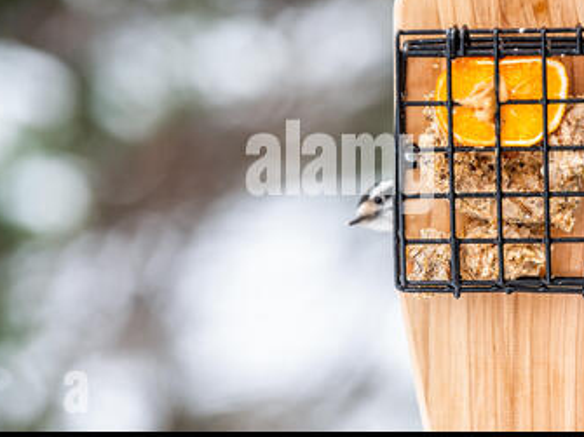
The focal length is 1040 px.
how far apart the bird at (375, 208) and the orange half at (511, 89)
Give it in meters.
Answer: 0.133 m
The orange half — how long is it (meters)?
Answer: 0.064 m
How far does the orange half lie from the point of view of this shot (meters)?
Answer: 0.514 m
